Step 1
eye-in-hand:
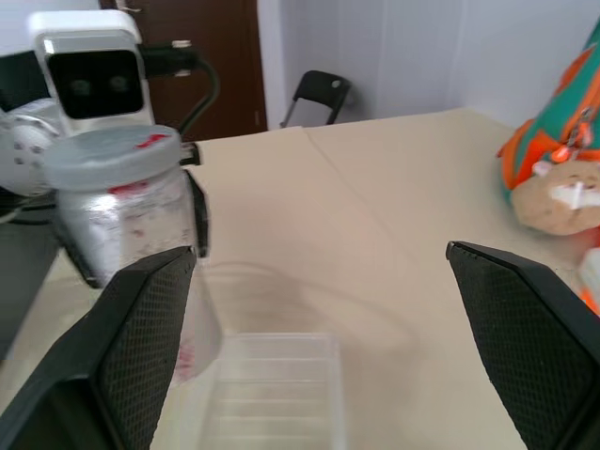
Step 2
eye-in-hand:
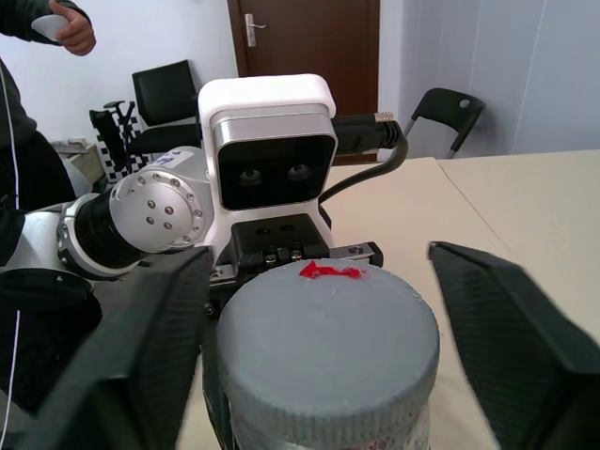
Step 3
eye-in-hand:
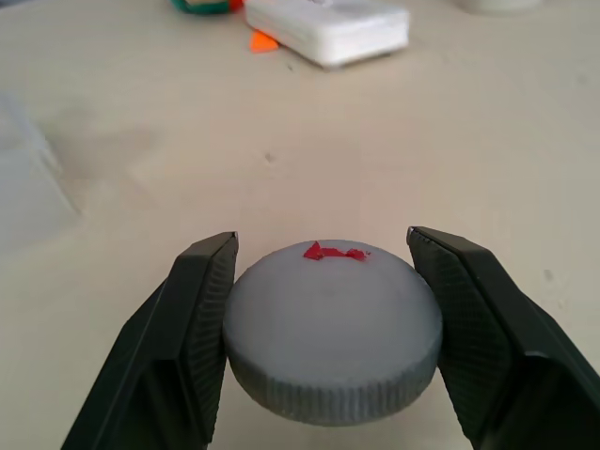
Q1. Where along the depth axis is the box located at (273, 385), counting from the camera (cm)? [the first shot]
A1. 26.6 centimeters

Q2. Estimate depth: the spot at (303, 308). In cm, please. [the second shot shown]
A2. 8.6 centimeters

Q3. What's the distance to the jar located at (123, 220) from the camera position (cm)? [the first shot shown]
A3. 14.0 centimeters

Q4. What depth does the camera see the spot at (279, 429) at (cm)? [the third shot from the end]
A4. 24.0 centimeters

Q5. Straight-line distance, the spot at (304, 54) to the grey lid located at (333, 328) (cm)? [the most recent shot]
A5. 27.4 centimeters

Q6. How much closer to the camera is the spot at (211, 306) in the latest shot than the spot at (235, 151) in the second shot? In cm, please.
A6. 5.5 centimeters

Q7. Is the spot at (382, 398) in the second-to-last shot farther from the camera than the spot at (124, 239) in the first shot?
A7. No

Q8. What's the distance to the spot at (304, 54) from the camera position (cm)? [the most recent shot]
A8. 29.5 centimeters

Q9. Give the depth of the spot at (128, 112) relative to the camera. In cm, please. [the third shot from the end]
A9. 19.8 centimeters

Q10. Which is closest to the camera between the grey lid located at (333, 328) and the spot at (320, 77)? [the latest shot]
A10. The grey lid located at (333, 328)

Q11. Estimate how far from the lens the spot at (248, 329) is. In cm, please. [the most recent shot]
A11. 7.3 centimeters

